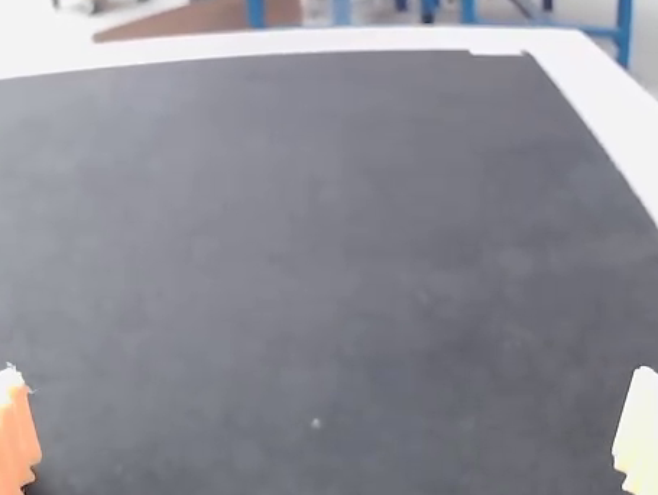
excess range of the spot at <553, 70> relative to the spot at <232, 200> - 11 inches.
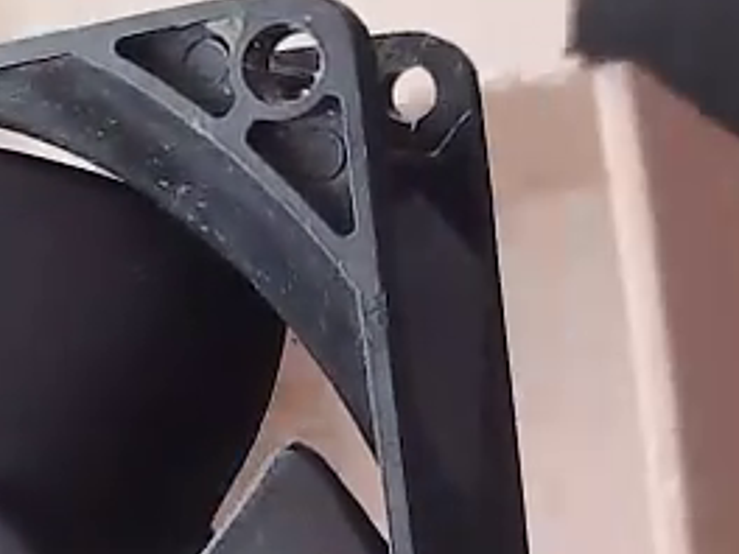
excess range of the spot at <690, 533> relative to the spot at <96, 51> - 4 inches.
